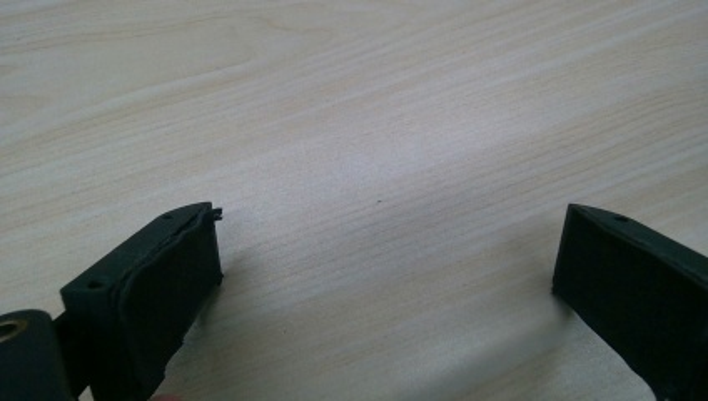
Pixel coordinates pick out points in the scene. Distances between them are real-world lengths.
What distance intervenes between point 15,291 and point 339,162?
0.096 metres

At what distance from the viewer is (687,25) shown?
14.3cm

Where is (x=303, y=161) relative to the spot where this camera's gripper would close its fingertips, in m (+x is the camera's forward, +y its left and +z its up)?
(0.002, 0.026, 0.020)

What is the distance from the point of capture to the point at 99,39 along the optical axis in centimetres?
14.2

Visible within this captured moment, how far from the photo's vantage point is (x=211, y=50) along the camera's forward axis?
139 mm

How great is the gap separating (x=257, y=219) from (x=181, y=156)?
36mm

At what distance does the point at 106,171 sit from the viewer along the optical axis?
0.115 m

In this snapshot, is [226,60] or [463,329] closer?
[463,329]

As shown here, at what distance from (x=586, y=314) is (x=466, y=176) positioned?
50mm

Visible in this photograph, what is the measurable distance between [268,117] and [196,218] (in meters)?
0.054

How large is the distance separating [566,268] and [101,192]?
132mm

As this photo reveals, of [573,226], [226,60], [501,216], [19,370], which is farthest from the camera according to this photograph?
[226,60]

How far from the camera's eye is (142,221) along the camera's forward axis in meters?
0.107

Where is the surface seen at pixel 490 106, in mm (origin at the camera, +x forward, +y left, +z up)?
(125, -47, 33)

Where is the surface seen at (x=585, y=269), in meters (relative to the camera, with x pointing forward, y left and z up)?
(0.075, -0.048, -0.014)

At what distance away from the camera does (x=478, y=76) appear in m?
0.132

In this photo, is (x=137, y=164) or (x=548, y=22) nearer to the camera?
(x=137, y=164)

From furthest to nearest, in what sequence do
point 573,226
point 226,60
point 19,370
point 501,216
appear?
1. point 226,60
2. point 501,216
3. point 573,226
4. point 19,370

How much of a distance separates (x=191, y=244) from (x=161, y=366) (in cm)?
2.4

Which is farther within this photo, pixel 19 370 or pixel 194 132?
pixel 194 132

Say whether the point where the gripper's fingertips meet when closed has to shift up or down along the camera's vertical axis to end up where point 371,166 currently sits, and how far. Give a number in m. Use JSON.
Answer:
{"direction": "up", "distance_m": 0.018}

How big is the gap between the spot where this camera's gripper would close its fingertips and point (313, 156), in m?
0.032

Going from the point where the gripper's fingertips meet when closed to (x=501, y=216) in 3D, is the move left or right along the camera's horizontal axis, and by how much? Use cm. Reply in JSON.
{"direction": "right", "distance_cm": 3.4}

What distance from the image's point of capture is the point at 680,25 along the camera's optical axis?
0.143 metres

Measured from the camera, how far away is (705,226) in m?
0.104

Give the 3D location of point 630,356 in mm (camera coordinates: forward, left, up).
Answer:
(66, -50, -29)

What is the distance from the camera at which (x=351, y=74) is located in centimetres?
13.2
